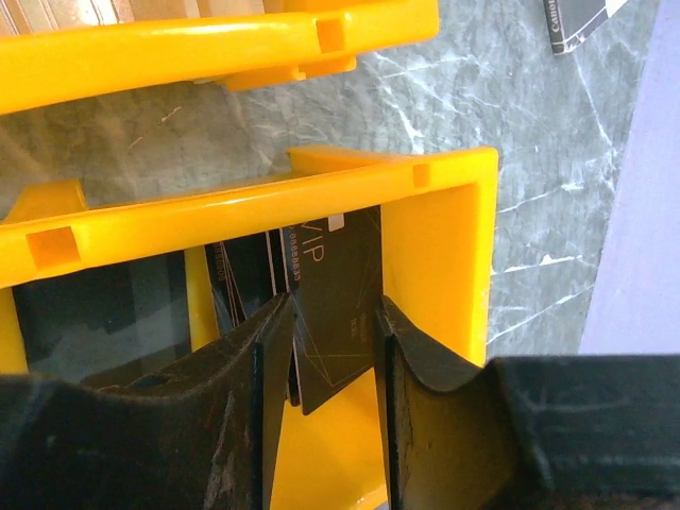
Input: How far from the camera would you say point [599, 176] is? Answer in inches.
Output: The depth is 13.3 inches.
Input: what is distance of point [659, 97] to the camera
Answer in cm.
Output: 33.3 centimeters, roughly.
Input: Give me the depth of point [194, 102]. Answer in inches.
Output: Around 6.0 inches.
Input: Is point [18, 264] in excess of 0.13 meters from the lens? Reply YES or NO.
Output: NO
